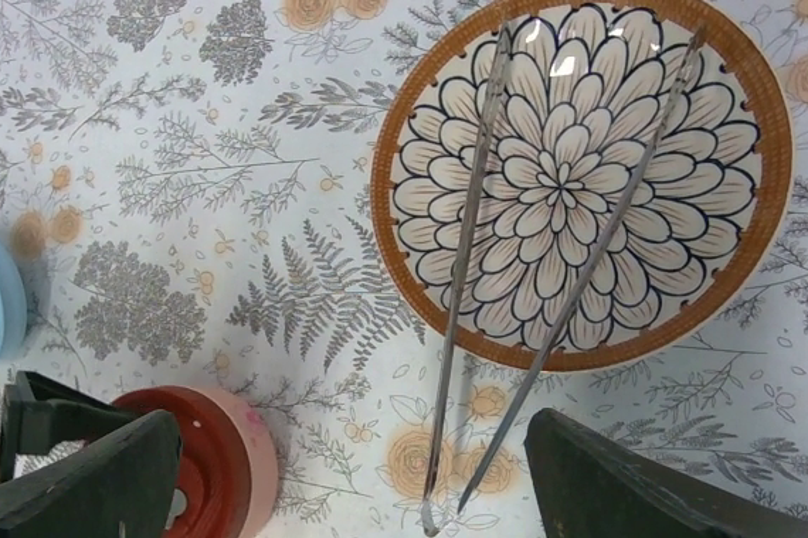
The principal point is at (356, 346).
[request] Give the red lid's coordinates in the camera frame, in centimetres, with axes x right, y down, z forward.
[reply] -8.1, 6.5, 35.0
